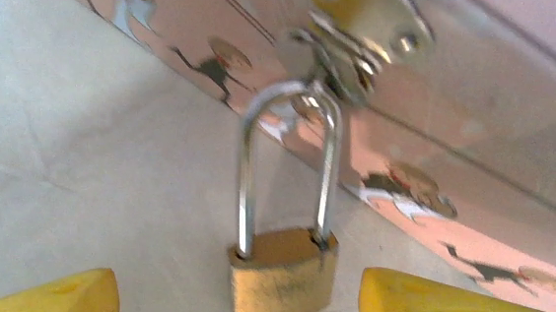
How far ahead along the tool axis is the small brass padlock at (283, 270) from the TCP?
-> 0.7 cm
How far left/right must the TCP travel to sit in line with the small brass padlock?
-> right by 1.2 cm
